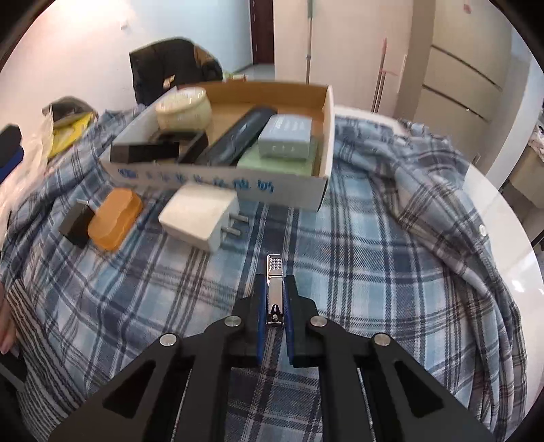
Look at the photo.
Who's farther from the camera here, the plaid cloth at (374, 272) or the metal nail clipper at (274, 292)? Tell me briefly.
The plaid cloth is the farther one.
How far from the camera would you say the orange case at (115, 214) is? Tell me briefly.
Maybe 150 millimeters.
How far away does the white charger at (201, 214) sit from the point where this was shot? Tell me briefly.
I'd say 142 millimeters.
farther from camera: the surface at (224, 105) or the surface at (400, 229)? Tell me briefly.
I'd go with the surface at (224, 105).
